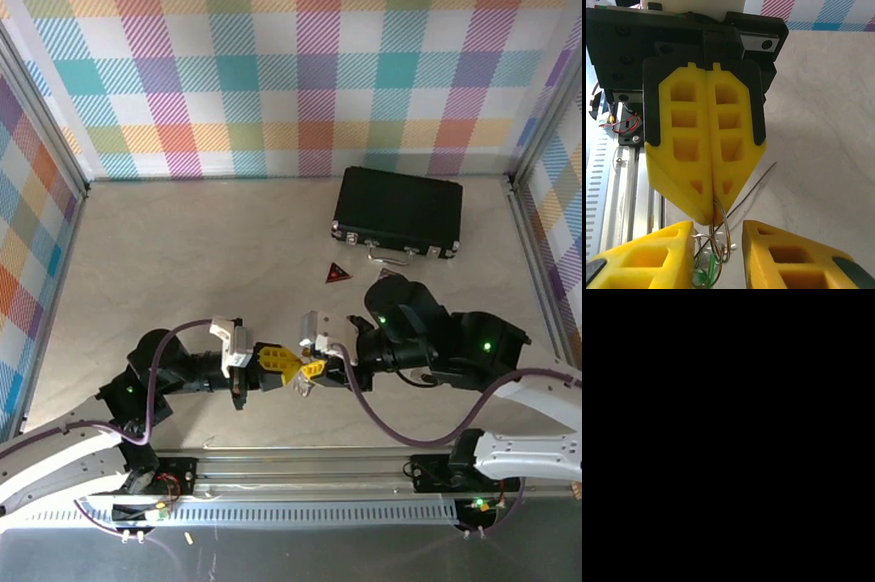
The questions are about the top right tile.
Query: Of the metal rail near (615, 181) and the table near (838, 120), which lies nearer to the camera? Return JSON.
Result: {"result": "metal rail"}
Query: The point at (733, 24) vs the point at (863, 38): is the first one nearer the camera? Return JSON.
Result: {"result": true}
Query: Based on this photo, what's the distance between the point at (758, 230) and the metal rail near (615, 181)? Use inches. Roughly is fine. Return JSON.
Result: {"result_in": 15}
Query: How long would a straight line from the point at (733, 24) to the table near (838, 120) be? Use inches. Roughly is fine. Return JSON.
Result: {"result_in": 18}
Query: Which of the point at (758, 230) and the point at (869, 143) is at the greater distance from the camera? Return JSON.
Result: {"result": "point at (869, 143)"}
